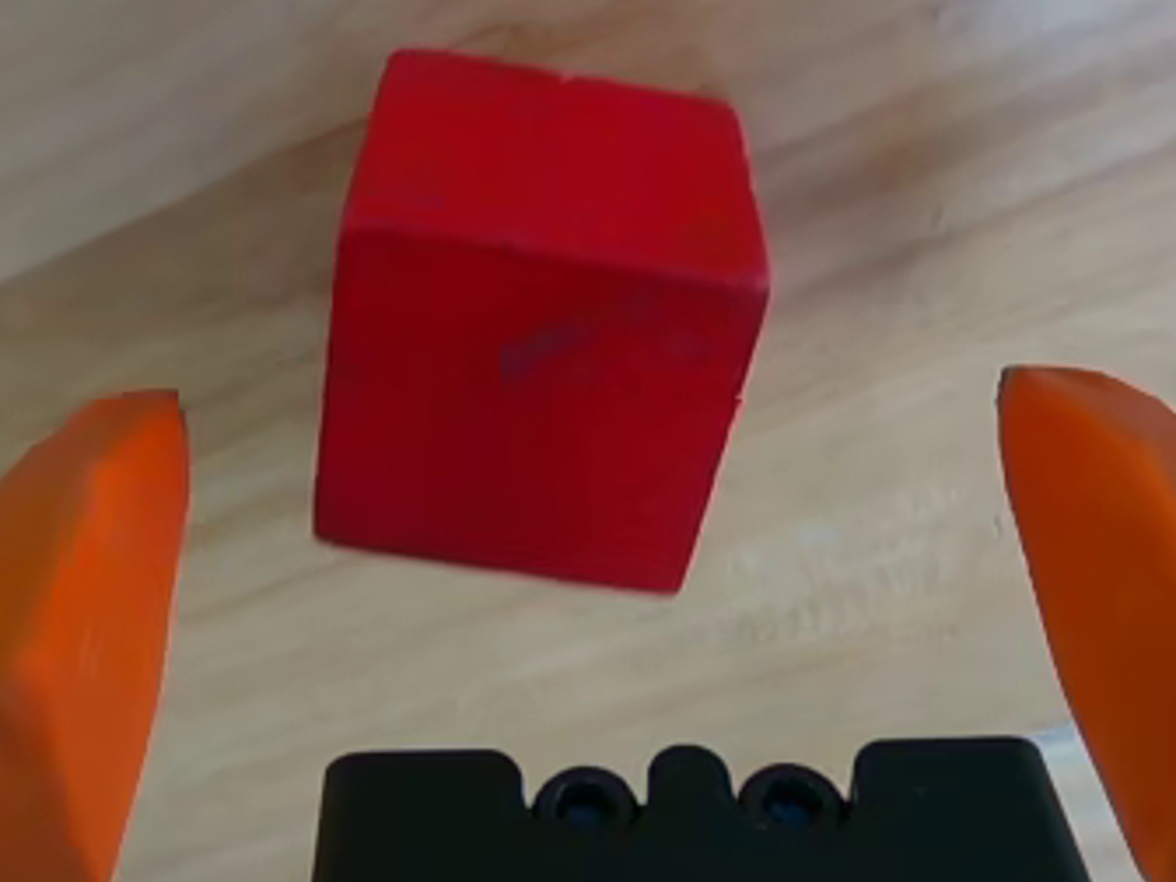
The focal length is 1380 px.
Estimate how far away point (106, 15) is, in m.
0.155
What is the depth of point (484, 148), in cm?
13.7
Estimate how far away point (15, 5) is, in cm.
15.5
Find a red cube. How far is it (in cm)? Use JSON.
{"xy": [540, 316], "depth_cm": 12.7}
